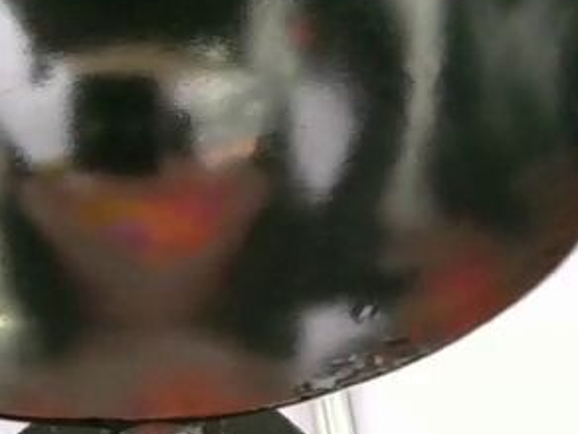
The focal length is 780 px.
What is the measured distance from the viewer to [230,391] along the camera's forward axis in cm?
5.5

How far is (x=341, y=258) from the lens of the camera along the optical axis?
0.052 metres

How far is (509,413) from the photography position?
0.659m

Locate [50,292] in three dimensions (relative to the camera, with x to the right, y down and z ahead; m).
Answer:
(-0.016, 0.005, 0.051)

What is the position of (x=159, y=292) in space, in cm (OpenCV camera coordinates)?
(-0.9, 0.5, 5.1)

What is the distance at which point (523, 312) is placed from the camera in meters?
0.629

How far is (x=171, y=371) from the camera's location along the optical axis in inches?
2.13

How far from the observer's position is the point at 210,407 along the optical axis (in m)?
0.056

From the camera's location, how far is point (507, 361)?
650 mm

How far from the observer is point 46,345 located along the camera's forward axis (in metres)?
0.052
